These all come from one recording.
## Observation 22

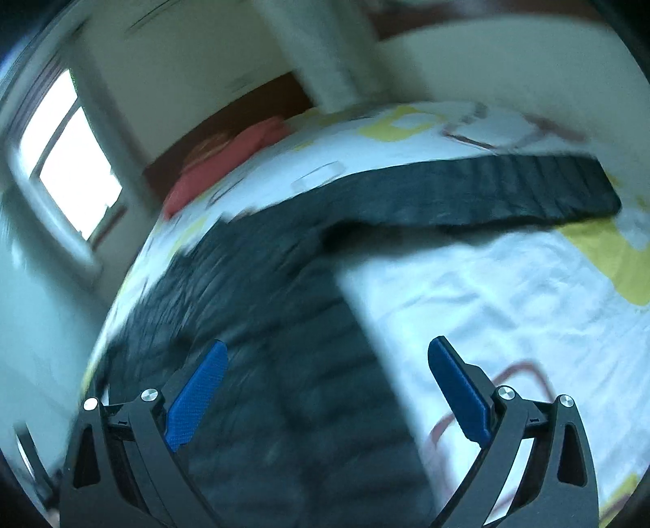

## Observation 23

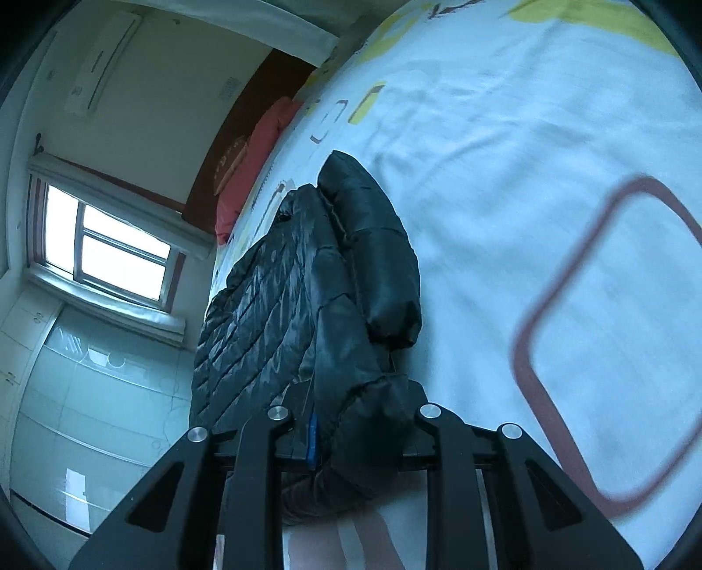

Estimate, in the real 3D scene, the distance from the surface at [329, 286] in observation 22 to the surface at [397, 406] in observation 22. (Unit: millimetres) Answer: 151 mm
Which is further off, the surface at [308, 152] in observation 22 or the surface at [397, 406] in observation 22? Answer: the surface at [308, 152] in observation 22
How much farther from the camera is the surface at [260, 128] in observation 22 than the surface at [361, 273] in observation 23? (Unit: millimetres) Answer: 1125 mm
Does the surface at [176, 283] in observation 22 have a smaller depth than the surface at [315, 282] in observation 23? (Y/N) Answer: N
